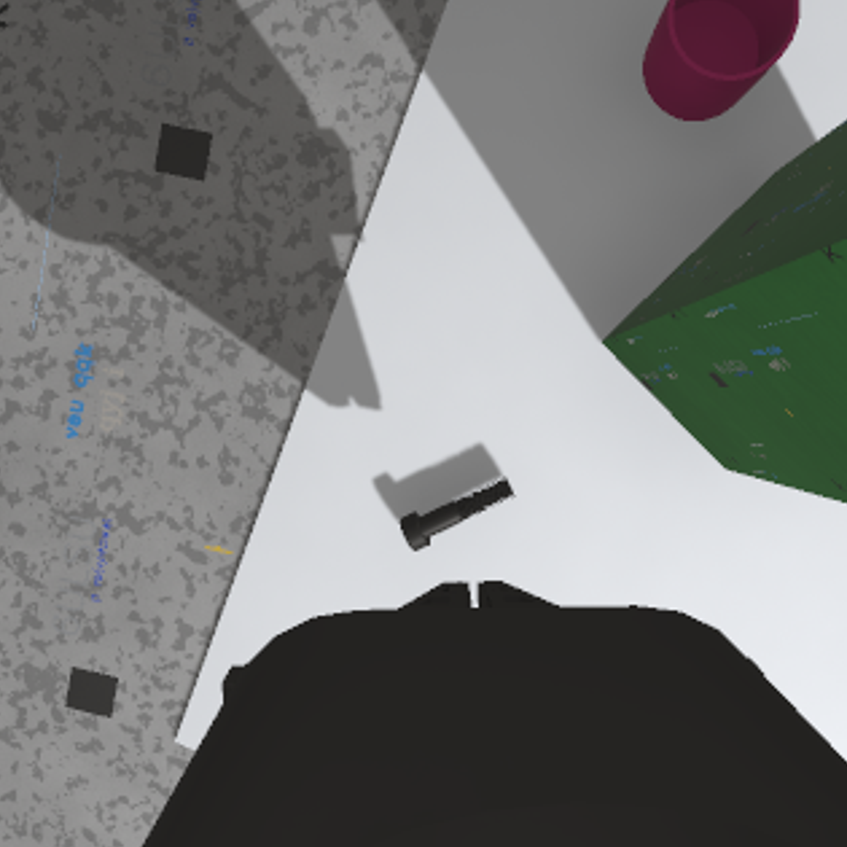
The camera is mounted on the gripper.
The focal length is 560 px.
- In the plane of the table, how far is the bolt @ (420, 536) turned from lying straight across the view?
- 26°
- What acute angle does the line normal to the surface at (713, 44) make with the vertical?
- 0°
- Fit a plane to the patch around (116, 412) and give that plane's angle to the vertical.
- 90°
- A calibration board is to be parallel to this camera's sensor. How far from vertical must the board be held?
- 85°
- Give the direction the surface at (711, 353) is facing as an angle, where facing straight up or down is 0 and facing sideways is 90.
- 90°
